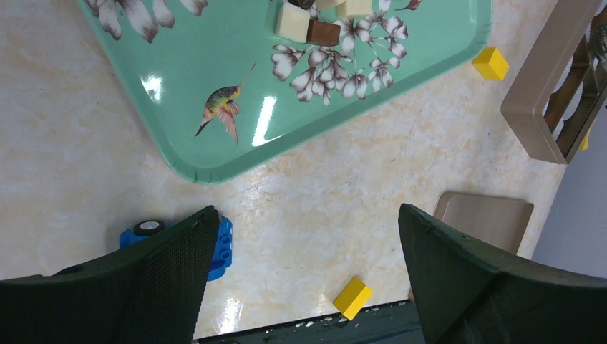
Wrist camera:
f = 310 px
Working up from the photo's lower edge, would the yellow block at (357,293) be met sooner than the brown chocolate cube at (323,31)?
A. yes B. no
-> A.
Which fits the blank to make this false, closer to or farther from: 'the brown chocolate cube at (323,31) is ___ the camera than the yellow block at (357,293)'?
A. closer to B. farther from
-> B.
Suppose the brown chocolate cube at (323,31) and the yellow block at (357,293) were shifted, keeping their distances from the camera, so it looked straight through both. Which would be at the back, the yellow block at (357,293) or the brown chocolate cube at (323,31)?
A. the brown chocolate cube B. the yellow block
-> B.
